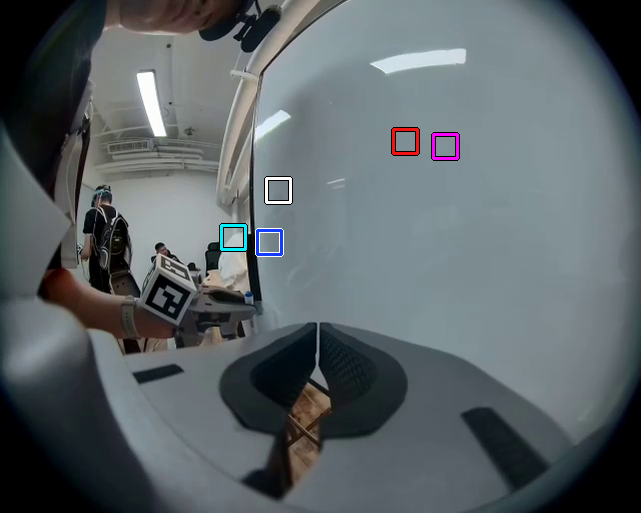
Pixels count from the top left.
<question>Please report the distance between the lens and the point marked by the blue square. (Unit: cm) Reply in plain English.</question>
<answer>The camera is 30.9 cm from the point marked by the blue square.</answer>
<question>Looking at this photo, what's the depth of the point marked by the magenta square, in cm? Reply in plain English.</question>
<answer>9.5 cm or so.</answer>
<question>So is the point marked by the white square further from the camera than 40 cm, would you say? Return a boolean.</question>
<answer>False</answer>
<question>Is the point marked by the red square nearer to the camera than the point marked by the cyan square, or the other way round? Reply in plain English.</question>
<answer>The point marked by the red square, it seems.</answer>
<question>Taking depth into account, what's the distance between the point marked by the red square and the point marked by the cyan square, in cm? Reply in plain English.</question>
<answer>Approximately 116.7 cm.</answer>
